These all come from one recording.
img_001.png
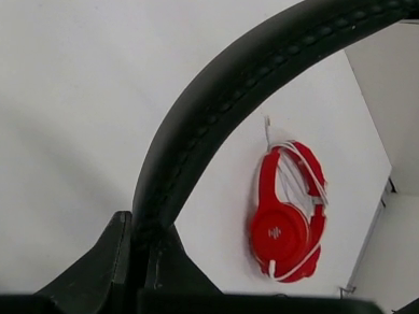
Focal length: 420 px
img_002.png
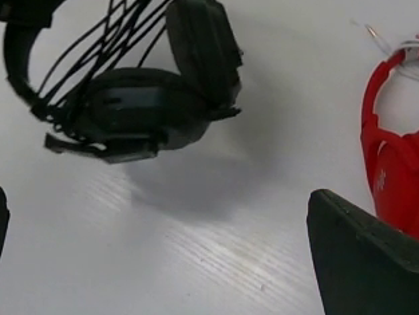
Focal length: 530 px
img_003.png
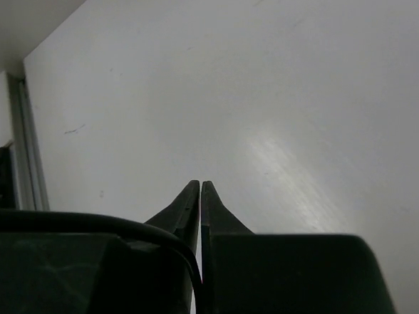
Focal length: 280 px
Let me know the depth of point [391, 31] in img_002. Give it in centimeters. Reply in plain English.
Estimated at 48.2 centimetres.
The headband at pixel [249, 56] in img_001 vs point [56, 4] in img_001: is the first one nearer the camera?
yes
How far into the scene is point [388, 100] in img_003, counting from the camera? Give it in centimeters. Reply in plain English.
It's about 23.2 centimetres away.
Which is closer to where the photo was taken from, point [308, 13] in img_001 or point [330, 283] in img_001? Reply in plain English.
That's point [308, 13] in img_001.
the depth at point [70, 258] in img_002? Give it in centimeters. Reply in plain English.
The depth is 48.1 centimetres.
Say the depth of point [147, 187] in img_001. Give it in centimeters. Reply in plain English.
Roughly 10.6 centimetres from the viewpoint.
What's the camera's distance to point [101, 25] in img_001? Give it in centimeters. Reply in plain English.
About 41.4 centimetres from the camera.
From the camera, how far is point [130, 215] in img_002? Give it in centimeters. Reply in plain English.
It's 48.2 centimetres away.
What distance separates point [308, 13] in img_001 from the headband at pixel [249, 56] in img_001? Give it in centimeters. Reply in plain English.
It comes to 1.6 centimetres.
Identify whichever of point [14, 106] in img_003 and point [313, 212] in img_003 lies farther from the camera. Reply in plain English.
That would be point [14, 106] in img_003.
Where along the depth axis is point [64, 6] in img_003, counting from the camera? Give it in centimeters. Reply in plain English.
I'd estimate 50.8 centimetres.
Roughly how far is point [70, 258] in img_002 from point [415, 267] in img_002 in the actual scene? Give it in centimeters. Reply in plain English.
My estimate is 43.0 centimetres.
